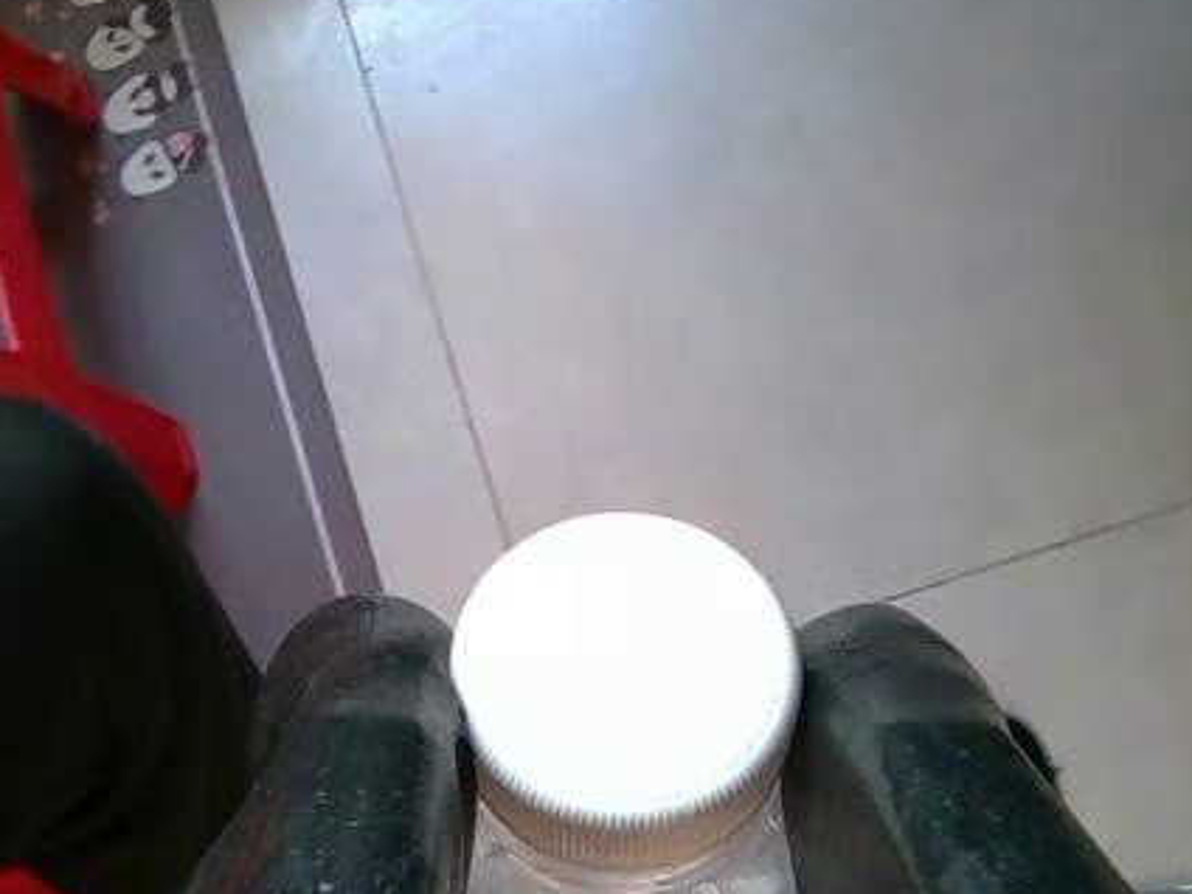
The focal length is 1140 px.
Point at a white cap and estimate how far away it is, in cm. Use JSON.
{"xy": [622, 653], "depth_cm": 8.9}
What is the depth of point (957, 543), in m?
0.631
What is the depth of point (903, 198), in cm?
65.4
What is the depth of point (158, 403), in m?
0.799
